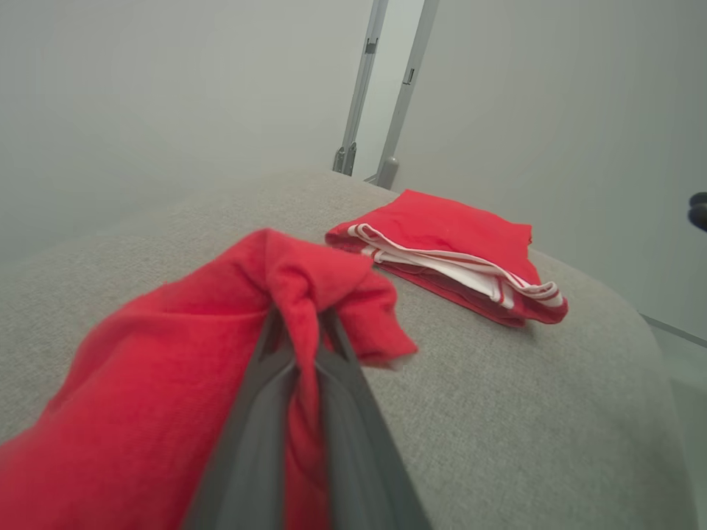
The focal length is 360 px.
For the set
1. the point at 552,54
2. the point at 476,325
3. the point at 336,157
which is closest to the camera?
the point at 476,325

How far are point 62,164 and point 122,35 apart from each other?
0.650 feet

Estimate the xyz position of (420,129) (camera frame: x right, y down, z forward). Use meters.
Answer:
(0.162, -0.331, 0.919)

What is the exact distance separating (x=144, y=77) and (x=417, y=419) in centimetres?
59.7

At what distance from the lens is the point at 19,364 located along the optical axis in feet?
0.53

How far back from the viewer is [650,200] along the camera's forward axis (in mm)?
763

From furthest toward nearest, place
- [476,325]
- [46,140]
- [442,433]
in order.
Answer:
[46,140] → [476,325] → [442,433]

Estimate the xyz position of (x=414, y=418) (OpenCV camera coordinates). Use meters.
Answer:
(0.036, 0.091, 0.214)

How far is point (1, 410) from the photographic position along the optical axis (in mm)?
140

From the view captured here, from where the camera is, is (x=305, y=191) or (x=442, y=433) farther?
(x=305, y=191)

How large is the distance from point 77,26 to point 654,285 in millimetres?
1123

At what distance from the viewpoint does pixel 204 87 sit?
61.0 centimetres

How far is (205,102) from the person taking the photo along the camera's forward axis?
2.052 feet

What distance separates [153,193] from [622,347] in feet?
2.27

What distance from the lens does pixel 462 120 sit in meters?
0.88

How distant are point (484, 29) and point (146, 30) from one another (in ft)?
2.12

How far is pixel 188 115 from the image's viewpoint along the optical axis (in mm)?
608

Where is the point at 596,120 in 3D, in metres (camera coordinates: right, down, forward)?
(0.471, -0.282, 0.753)

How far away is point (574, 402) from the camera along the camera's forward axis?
27.1cm

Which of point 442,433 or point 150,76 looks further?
point 150,76

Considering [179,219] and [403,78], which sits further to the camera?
[403,78]

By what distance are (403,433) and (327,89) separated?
887mm

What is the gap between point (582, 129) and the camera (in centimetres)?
77.1
